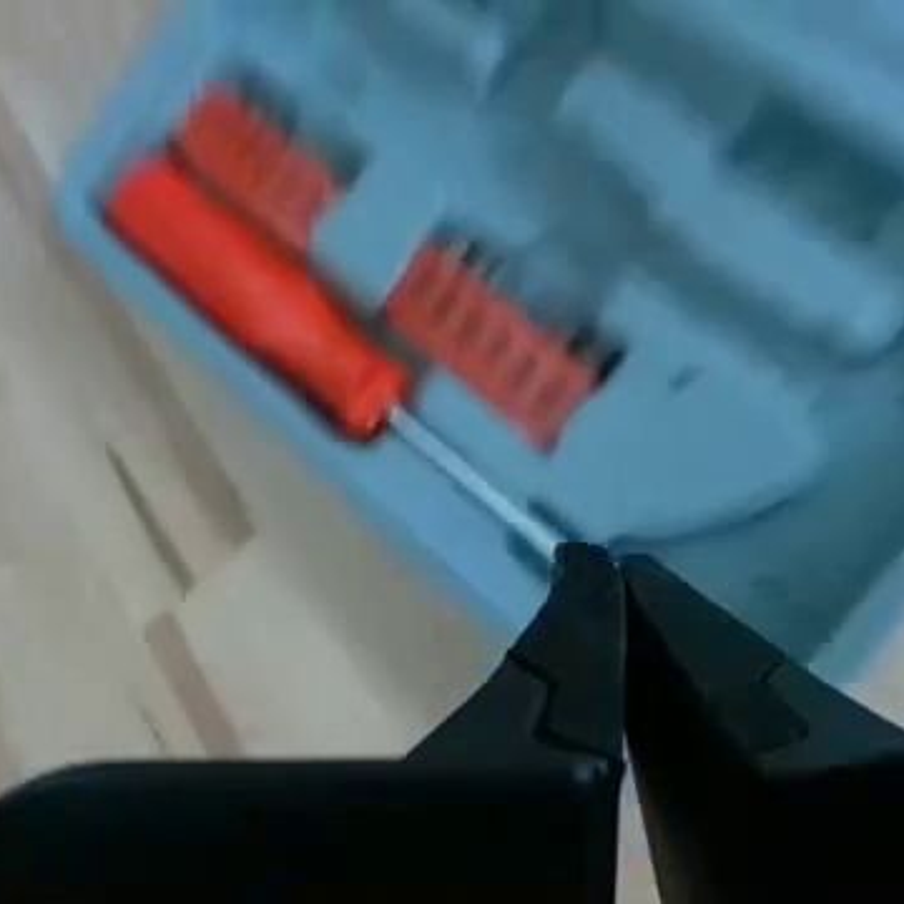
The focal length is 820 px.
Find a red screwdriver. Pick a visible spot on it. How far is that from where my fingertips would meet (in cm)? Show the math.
Where the fingertips would meet: pixel (626, 595), depth ≈ 10.9 cm
Red screwdriver: pixel (247, 272), depth ≈ 18.7 cm
Forward = object depth - fingertip depth = 18.7 - 10.9 = 7.8 cm
Right of the fingertips ≈ -7.9 cm
Down from the fingertips ≈ -6.0 cm
Distance = sqrt(forward^2 + right^2 + down^2) = sqrt(7.8^2 + (-7.9)^2 + (-6.0)^2) = 12.6 cm
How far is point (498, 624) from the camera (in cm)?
17.2
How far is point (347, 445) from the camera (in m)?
0.180
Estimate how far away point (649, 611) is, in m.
0.085
